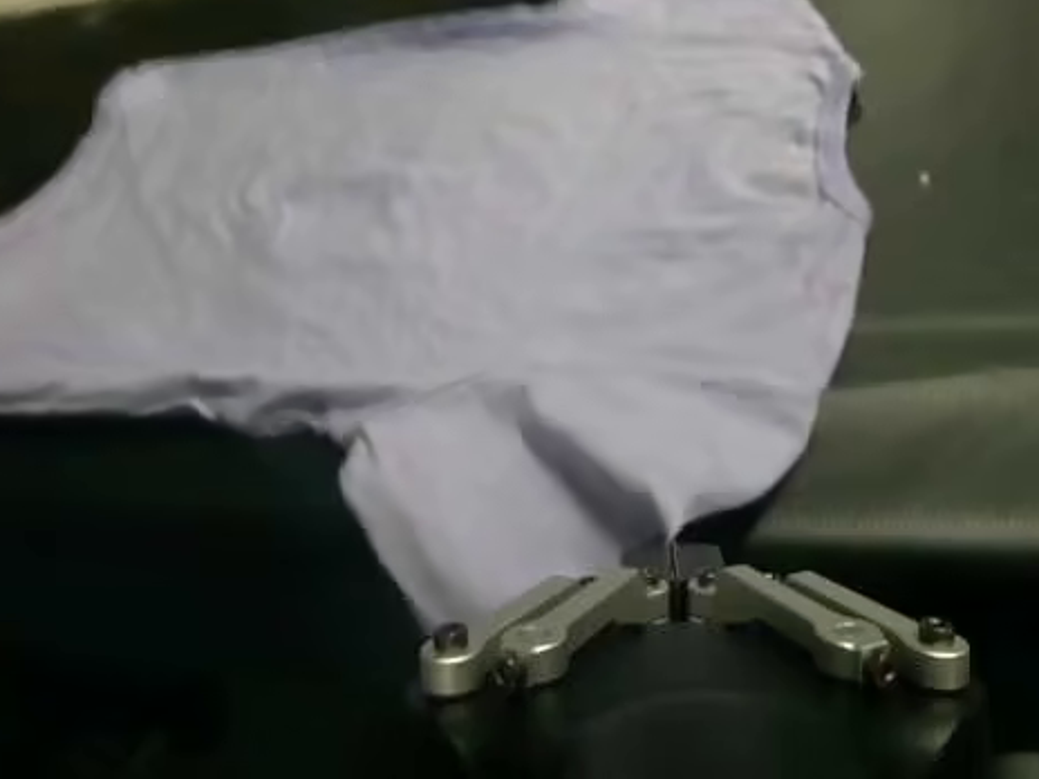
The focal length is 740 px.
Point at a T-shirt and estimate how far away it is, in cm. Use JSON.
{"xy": [498, 247], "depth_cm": 39.4}
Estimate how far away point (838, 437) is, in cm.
29.5
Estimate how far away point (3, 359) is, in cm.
39.3
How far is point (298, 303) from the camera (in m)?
0.391
